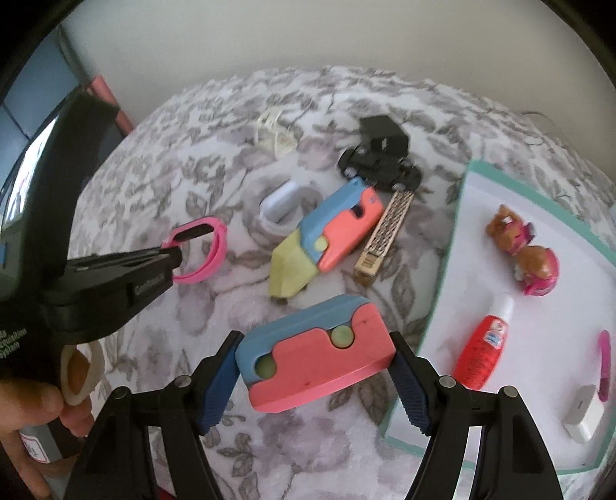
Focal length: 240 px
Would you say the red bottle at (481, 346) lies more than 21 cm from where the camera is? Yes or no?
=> no
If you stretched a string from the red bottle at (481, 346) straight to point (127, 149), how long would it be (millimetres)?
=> 783 mm
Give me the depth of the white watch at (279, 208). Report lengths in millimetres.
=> 196 mm
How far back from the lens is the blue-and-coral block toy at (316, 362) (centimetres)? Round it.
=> 10 cm
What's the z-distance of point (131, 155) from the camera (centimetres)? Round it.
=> 40 cm
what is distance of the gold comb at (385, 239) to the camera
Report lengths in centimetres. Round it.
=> 16 cm
